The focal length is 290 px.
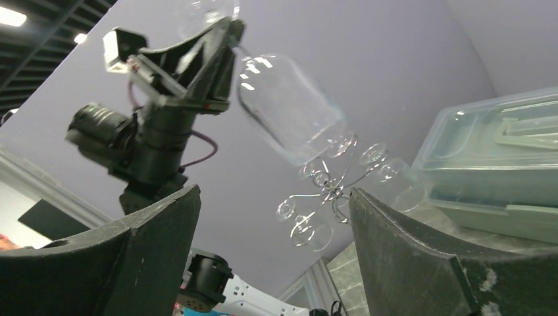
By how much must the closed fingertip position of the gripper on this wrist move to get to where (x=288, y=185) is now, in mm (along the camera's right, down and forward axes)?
(18, 64, 661)

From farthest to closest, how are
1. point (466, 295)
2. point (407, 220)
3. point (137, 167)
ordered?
point (137, 167), point (407, 220), point (466, 295)

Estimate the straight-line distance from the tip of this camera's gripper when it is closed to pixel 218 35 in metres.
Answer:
0.191

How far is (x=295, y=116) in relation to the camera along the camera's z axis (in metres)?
0.219

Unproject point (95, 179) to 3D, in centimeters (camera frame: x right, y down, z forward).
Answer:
(-48.3, 5.8, 72.5)

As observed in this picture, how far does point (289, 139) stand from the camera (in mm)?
222

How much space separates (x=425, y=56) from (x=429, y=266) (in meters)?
0.822

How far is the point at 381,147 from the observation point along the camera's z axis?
491 mm

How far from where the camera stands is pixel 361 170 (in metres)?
0.499

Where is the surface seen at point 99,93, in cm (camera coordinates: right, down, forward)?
(-43.9, -15.1, 67.3)

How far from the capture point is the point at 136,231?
0.086 m

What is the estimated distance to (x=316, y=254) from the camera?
904 mm

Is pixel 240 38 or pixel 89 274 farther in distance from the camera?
pixel 240 38

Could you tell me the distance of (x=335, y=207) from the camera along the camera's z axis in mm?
595

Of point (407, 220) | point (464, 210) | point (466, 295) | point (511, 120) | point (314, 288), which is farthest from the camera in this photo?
point (314, 288)

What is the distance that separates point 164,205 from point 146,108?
0.796 ft

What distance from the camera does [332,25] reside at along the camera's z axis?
0.697 m

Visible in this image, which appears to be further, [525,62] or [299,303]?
[299,303]

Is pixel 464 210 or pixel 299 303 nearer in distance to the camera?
pixel 464 210

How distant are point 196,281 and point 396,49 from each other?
70.3 cm

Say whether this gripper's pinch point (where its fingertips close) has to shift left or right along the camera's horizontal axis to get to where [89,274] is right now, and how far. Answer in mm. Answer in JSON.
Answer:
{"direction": "left", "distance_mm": 39}

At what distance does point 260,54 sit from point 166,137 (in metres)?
0.443

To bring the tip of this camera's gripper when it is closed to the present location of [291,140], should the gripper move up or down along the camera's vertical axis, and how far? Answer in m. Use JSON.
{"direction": "up", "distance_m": 0.031}

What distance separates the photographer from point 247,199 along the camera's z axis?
2.635ft

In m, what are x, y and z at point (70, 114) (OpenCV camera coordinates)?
(-0.510, -0.100, 0.675)

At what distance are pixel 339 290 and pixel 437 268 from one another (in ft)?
2.650

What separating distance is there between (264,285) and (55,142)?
0.698 m
